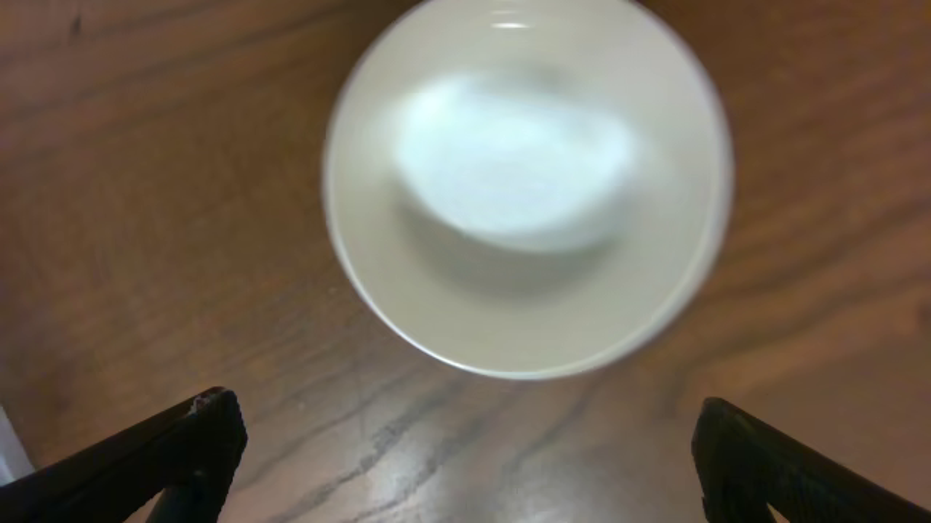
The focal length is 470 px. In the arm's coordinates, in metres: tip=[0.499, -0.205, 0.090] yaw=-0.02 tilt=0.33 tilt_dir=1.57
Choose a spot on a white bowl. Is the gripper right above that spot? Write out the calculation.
White bowl: pixel (528, 291)
Going straight down, the gripper lands at: (463, 340)
Gap right in the picture ≈ 0.025 m
Gap up in the picture ≈ 0.014 m
Picture right, in the arm's axes = (cos(yaw), sin(yaw)) = (cos(-0.02), sin(-0.02)) = (1.000, -0.020)
Picture up, in the arm's axes = (-sin(yaw), cos(yaw)) = (0.020, 1.000)
Move = gap right * picture right + gap up * picture up = 0.025 * (1.000, -0.020) + 0.014 * (0.020, 1.000) = (0.025, 0.013) m
Target = tip + move = (0.499, -0.205) + (0.025, 0.013) = (0.524, -0.192) m
Length of the move = sqrt(0.025^2 + 0.013^2) = 0.028 m
Lined up (within 0.02 m)? 0.028 >= 0.02, so no
